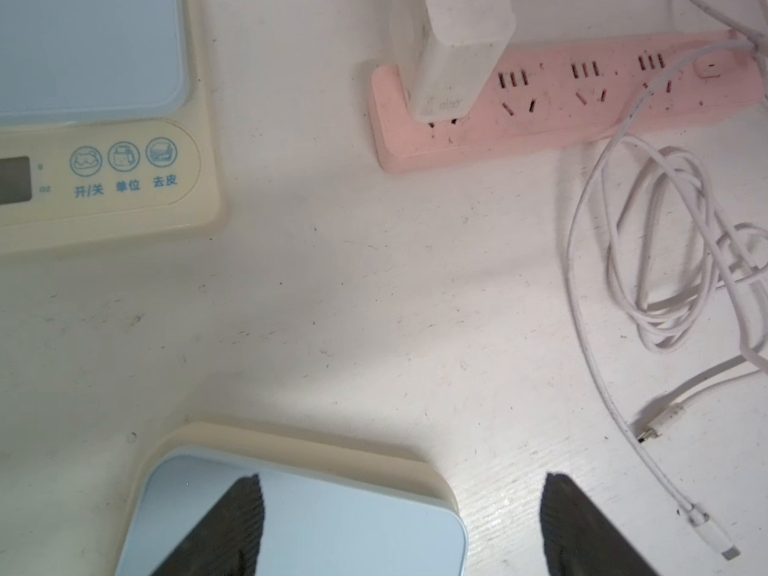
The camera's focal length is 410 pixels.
Seen from the camera, does the pink power strip seen at (557, 93) have to move closer or farther to get over to the white charger seen at (451, 21)?
closer
is the white charger seen at (451, 21) on the left of the claw? Return a boolean.
false
Would the pink power strip seen at (557, 93) require a move to the left to line up with the stationary gripper? Return a boolean.
true
